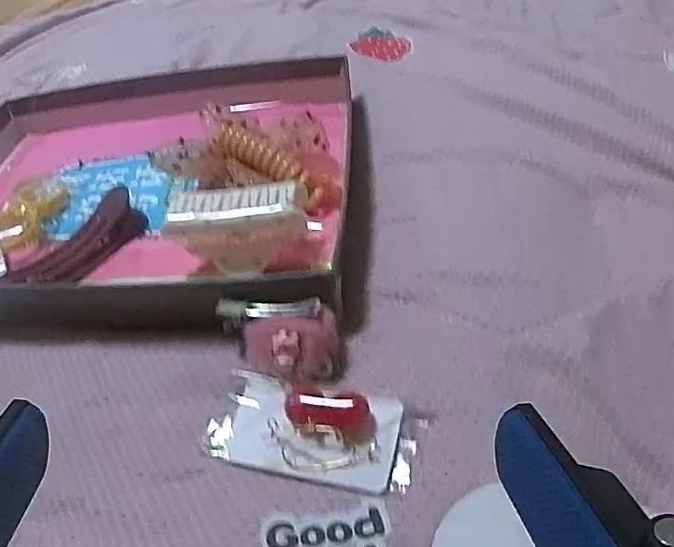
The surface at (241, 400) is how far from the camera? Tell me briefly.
Around 0.245 m.
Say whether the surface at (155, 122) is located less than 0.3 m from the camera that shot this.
No.
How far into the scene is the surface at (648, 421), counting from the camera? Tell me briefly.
Approximately 0.217 m.
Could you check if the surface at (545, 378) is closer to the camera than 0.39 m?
Yes.
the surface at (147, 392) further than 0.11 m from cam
Yes.
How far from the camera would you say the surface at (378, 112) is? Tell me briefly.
Roughly 0.398 m.
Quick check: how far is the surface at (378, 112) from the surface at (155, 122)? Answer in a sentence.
I'd say 0.177 m.
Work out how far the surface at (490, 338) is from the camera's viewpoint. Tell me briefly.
Somewhere near 0.255 m.
